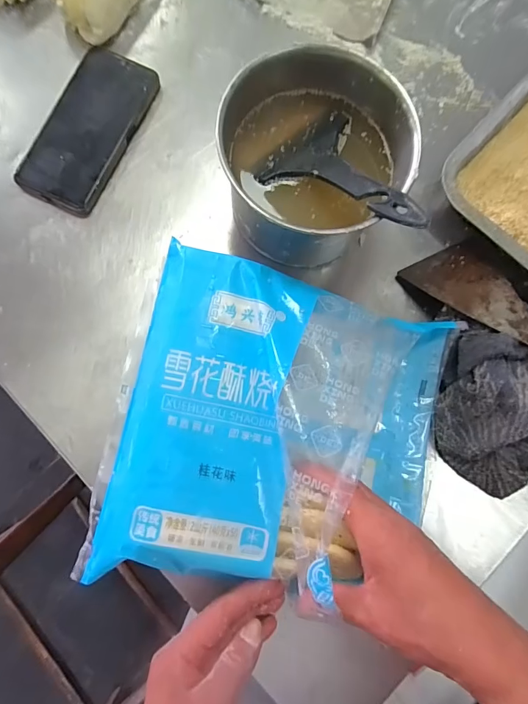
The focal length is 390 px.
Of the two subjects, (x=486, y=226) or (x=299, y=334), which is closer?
(x=299, y=334)

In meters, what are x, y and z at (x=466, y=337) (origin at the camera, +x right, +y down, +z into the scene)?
(0.184, -0.014, 0.359)

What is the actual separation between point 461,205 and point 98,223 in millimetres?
350

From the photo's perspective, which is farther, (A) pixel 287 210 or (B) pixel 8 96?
(B) pixel 8 96

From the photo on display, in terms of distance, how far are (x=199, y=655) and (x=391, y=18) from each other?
2.111 ft

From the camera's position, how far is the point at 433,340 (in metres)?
0.370

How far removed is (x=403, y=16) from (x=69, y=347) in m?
0.515

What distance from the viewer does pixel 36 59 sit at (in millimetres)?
409

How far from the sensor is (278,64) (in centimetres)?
31.0

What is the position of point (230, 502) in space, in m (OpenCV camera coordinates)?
(-0.025, 0.115, 0.301)

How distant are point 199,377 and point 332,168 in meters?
0.204

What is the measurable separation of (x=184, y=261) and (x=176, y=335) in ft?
0.214

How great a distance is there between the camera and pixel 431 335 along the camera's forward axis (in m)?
0.368

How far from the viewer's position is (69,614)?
113.8cm

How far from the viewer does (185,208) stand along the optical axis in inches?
15.67

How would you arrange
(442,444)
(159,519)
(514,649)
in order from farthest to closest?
(442,444), (159,519), (514,649)

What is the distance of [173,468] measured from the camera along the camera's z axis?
0.299 m

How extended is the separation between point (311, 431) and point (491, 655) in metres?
0.165

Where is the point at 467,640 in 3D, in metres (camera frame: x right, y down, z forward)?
(0.121, 0.171, 0.234)

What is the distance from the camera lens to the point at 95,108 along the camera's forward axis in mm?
391

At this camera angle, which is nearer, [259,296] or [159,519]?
[159,519]

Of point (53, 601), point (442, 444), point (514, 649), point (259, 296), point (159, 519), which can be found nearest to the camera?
point (514, 649)

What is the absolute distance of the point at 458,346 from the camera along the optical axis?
1.187 ft
